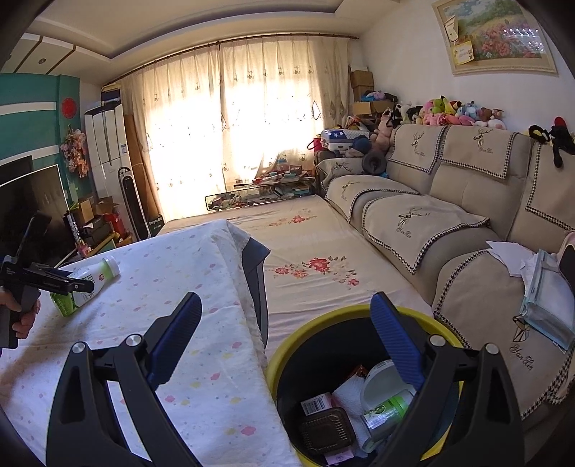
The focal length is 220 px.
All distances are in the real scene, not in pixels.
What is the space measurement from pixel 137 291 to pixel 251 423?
259mm

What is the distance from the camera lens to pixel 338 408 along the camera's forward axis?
229mm

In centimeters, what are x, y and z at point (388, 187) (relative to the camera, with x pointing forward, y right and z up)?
(144.9, 74.2, 34.2)

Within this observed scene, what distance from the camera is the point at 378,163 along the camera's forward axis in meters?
1.846

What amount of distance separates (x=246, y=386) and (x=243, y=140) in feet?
8.847

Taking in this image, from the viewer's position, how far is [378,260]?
1.138 m

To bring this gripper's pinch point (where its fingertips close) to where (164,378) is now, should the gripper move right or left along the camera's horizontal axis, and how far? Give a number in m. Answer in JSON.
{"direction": "left", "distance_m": 0.050}

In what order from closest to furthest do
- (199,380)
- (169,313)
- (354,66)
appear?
1. (199,380)
2. (169,313)
3. (354,66)

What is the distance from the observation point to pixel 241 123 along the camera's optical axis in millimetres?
2382

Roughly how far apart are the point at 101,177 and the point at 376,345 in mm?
2787

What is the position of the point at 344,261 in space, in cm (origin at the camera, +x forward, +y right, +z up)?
(119.6, 32.9, -14.6)

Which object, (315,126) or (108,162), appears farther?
(315,126)

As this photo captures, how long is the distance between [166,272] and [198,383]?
0.688 feet

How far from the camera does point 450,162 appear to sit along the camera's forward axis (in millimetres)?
1108

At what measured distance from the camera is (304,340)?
0.805 ft

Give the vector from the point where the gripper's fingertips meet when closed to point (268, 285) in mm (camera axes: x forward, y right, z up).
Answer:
(963, -87, -216)

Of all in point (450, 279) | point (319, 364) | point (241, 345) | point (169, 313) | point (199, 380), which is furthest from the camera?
point (450, 279)

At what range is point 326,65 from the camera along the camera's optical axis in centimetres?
214.0

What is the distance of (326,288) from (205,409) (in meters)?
0.928

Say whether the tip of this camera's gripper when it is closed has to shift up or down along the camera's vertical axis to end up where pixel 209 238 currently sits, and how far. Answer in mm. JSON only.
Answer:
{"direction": "up", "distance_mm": 31}

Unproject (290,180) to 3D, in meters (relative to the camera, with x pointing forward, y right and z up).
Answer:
(2.423, 0.063, 0.610)

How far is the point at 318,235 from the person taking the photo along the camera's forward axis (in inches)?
60.12

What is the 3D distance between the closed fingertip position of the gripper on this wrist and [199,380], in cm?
12.0

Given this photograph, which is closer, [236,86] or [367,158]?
[367,158]

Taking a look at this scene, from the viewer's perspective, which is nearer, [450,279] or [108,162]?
[450,279]

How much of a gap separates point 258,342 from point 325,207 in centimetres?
188.8

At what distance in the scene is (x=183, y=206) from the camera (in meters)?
2.637
